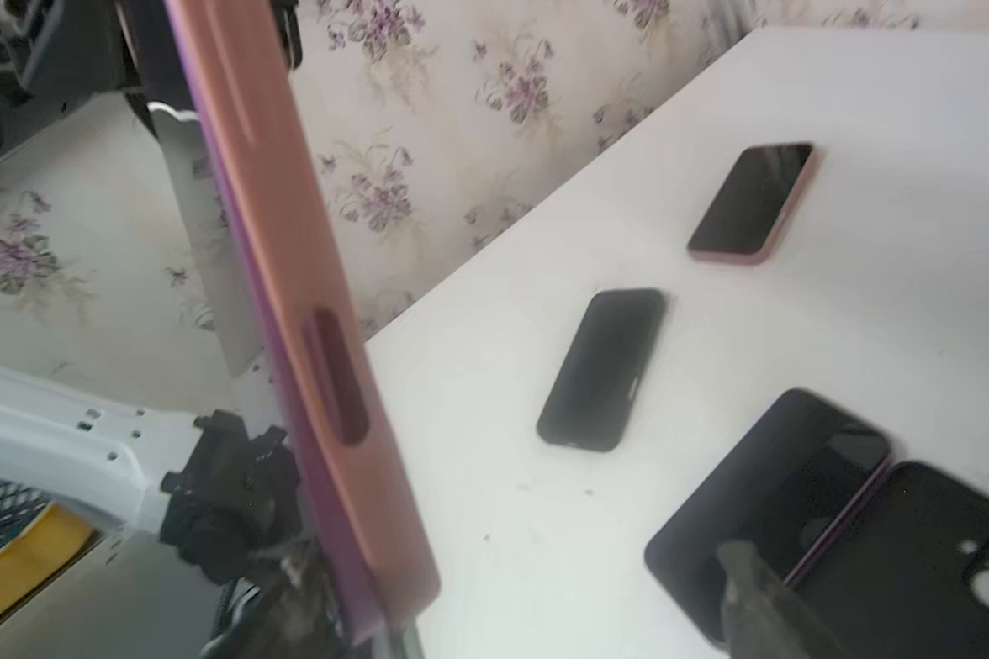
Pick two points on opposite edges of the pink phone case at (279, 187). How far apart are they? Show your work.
Actual span ~ 1.1 cm
Edges: (225, 203), (315, 177)
Apparent span = sqrt((315 - 225)**2 + (203 - 177)**2) = 94 px
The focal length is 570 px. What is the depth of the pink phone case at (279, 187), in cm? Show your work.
Distance from the camera = focal length * actual span / apparent span = 570 * 1.1 / 94 = 6.7 cm
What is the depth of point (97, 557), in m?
0.67
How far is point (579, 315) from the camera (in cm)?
54.6
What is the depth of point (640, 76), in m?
0.82
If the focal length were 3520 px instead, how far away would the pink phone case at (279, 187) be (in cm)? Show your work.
Distance from the camera = focal length * actual span / apparent span = 3520 * 1.1 / 94 = 41.2 cm
